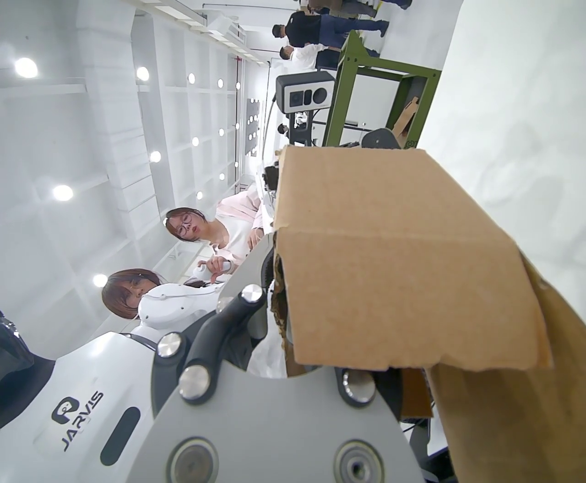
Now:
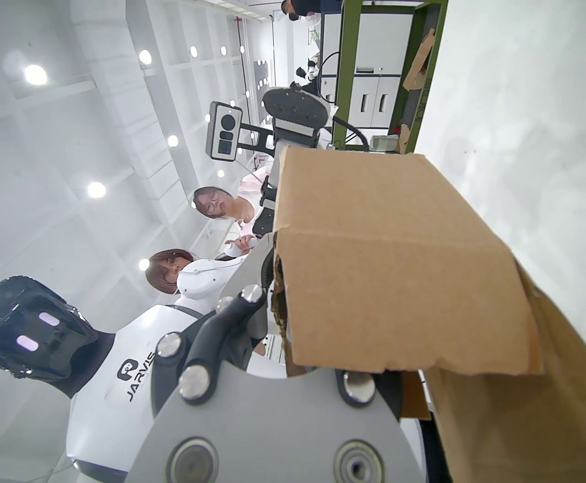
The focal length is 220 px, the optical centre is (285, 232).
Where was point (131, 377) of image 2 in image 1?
[68, 420]
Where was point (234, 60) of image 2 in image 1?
[229, 94]
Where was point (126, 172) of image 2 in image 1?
[99, 179]
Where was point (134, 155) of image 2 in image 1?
[111, 164]
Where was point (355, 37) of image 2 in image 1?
[349, 92]
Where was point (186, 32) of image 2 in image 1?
[188, 59]
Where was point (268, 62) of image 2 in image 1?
[261, 102]
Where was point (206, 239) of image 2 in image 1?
[173, 260]
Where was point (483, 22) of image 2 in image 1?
[472, 95]
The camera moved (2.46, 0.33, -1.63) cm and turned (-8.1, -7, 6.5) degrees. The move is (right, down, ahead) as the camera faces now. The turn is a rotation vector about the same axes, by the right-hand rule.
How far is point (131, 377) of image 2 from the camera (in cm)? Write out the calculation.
In image 1: (68, 420)
Lens distortion: too large to triangulate
Depth by eye ≈ 32.7 cm
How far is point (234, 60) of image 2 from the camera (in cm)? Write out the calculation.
In image 1: (229, 94)
Lens distortion: too large to triangulate
Depth by eye ≈ 598.4 cm
